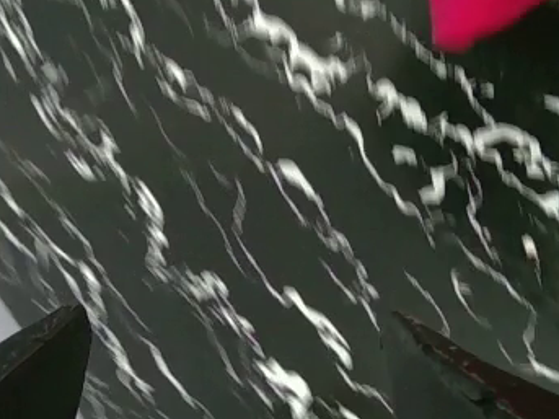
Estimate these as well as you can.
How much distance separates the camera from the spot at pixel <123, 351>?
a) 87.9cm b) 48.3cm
b

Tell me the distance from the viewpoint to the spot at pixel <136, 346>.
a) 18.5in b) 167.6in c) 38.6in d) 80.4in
a

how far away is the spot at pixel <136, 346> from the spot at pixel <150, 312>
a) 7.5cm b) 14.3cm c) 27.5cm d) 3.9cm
d

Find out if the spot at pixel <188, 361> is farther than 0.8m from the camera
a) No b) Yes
a

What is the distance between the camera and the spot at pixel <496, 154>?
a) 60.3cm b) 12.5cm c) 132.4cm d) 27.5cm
d

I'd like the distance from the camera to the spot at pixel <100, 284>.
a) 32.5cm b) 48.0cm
b

